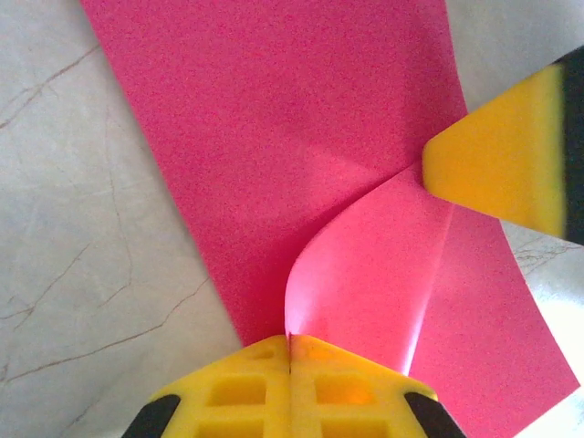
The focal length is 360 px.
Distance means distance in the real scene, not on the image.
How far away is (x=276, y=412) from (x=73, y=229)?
54mm

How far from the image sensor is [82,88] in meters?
0.07

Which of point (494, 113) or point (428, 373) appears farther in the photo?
point (428, 373)

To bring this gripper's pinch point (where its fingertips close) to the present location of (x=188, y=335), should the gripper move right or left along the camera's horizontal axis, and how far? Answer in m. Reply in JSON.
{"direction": "left", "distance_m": 0.024}

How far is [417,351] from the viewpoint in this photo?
0.368ft

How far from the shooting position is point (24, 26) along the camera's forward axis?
0.07m

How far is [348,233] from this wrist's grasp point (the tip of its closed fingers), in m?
0.04

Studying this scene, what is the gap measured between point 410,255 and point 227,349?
0.06 meters

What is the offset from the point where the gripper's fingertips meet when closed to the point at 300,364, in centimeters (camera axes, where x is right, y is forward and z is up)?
(0.2, -1.9, 0.5)

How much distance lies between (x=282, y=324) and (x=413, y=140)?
6.4 cm

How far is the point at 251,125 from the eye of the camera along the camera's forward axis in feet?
0.28

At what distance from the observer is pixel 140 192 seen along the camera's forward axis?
78 millimetres

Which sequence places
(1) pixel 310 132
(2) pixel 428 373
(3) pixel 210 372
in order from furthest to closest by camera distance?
1. (2) pixel 428 373
2. (1) pixel 310 132
3. (3) pixel 210 372

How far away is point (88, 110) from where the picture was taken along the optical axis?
0.07 meters

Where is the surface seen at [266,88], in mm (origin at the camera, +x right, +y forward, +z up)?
(-5, 88, 32)

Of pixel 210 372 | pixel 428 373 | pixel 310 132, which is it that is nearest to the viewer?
pixel 210 372

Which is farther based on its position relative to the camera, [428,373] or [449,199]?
[428,373]

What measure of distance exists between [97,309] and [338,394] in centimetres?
5.4

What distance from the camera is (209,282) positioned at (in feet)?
0.28

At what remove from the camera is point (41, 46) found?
0.07 m

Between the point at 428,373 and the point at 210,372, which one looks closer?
the point at 210,372

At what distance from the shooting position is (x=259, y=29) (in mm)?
86

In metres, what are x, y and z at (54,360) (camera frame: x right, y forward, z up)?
(-0.048, 0.074, -0.029)

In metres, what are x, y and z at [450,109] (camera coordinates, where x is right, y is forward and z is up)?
(0.050, 0.110, 0.034)

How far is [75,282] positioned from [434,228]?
0.10 metres

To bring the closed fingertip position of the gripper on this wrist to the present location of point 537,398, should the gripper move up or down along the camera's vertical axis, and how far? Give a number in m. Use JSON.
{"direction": "down", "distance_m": 0.033}

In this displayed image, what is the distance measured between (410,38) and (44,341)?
0.12 metres
